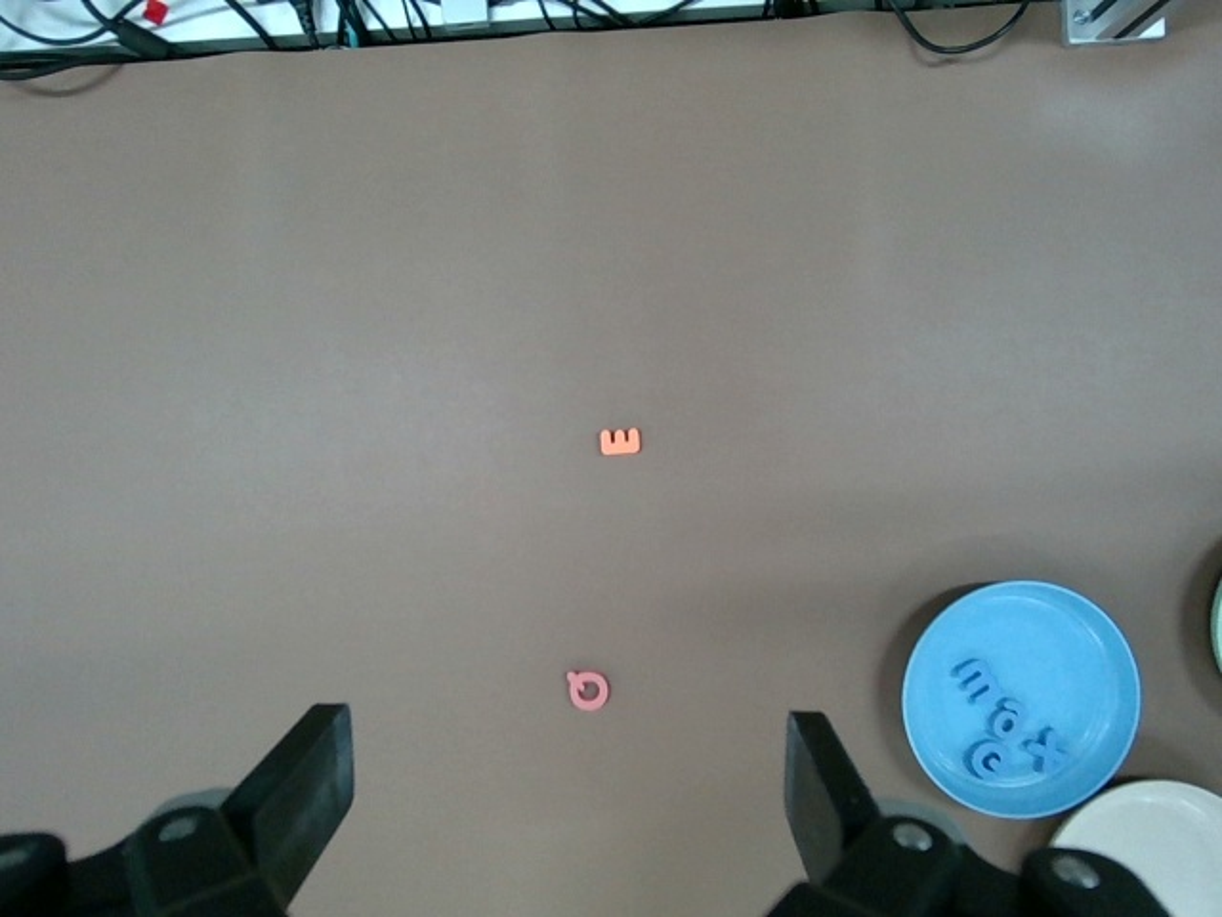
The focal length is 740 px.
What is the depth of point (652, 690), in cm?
63.0
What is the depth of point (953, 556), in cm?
62.8
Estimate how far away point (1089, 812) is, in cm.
61.4
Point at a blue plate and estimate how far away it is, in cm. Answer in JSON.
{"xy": [1020, 682], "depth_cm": 62.5}
